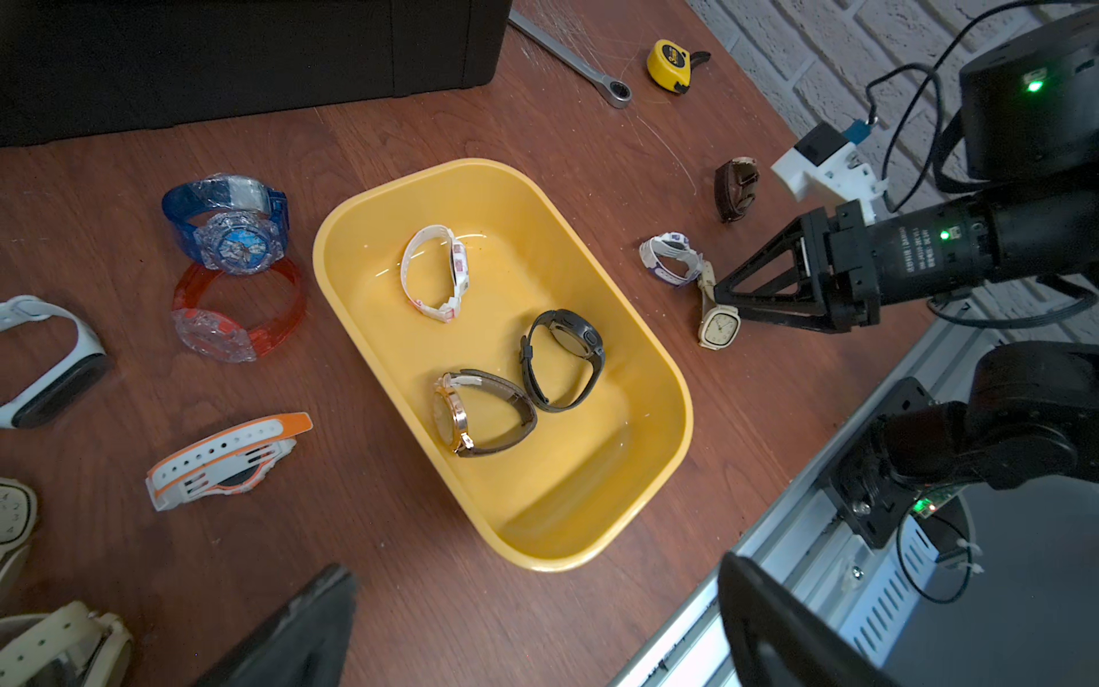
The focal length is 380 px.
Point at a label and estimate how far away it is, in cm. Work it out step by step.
Location: (917, 247)
Edge pixels: (914, 228), (923, 270)
Apparent span = sqrt((923 - 914)**2 + (270 - 228)**2) = 43 px
True span ~ 2.7 cm
Depth = focal length * true span / apparent span = 380 * 2.7 / 43 = 23.9 cm
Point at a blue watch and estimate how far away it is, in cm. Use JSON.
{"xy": [238, 244], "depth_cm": 22.9}
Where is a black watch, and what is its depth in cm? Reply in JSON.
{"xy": [574, 332], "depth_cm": 28.5}
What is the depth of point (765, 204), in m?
0.467
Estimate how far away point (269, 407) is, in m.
0.239
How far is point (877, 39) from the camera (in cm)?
48.6
